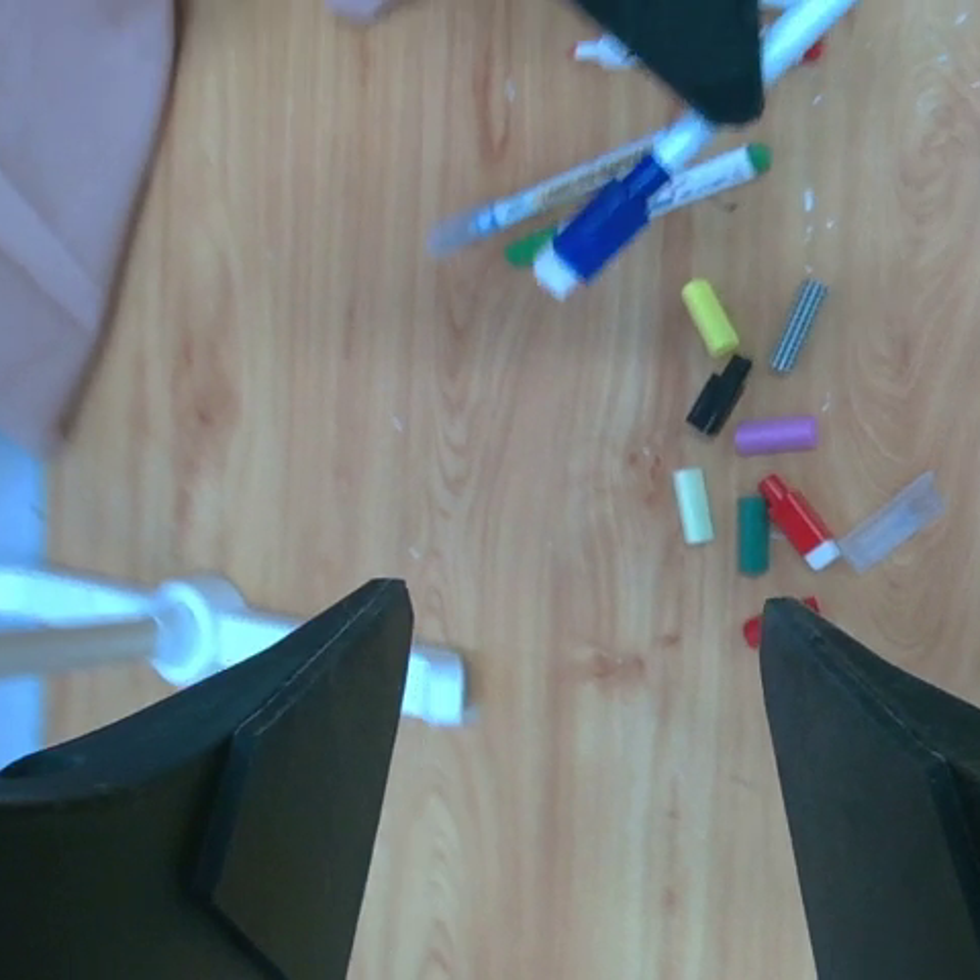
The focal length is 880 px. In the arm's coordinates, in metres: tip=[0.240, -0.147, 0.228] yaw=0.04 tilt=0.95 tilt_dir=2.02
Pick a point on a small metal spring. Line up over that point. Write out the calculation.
Small metal spring: at (813, 290)
Spot straight below the gripper: (862, 537)
Offset right in the image ≈ -0.019 m
Offset up in the image ≈ 0.094 m
Image right, in the arm's axes = (cos(yaw), sin(yaw)) = (cos(0.04), sin(0.04)) = (0.999, 0.040)
Image up, in the arm's axes = (-sin(yaw), cos(yaw)) = (-0.040, 0.999)
Move = offset right · image right + offset up · image up = -0.019 · (0.999, 0.040) + 0.094 · (-0.040, 0.999) = (-0.023, 0.093) m
Goal = tip + move = (0.240, -0.147) + (-0.023, 0.093) = (0.217, -0.054) m
Length of the move = √((-0.023)² + 0.093²) = 0.096 m
Lined up before moving (within 0.02 m)? 0.096 ≥ 0.02, so no
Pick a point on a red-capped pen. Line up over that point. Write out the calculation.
Red-capped pen: at (795, 515)
Spot straight below the gripper: (862, 537)
Offset right in the image ≈ -0.025 m
Offset up in the image ≈ 0.008 m
Image right, in the arm's axes = (cos(yaw), sin(yaw)) = (cos(0.04), sin(0.04)) = (0.999, 0.040)
Image up, in the arm's axes = (-sin(yaw), cos(yaw)) = (-0.040, 0.999)
Move = offset right · image right + offset up · image up = -0.025 · (0.999, 0.040) + 0.008 · (-0.040, 0.999) = (-0.025, 0.007) m
Goal = tip + move = (0.240, -0.147) + (-0.025, 0.007) = (0.215, -0.140) m
Length of the move = √((-0.025)² + 0.007²) = 0.026 m
Lined up before moving (within 0.02 m)? 0.026 ≥ 0.02, so no
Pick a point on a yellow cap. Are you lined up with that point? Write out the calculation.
Yellow cap: at (717, 331)
Spot straight below the gripper: (862, 537)
Offset right in the image ≈ -0.057 m
Offset up in the image ≈ 0.080 m
Image right, in the arm's axes = (cos(yaw), sin(yaw)) = (cos(0.04), sin(0.04)) = (0.999, 0.040)
Image up, in the arm's axes = (-sin(yaw), cos(yaw)) = (-0.040, 0.999)
Move = offset right · image right + offset up · image up = -0.057 · (0.999, 0.040) + 0.080 · (-0.040, 0.999) = (-0.060, 0.078) m
Goal = tip + move = (0.240, -0.147) + (-0.060, 0.078) = (0.180, -0.069) m
Length of the move = √((-0.060)² + 0.078²) = 0.098 m
Lined up (within 0.02 m)? 0.098 ≥ 0.02, so no
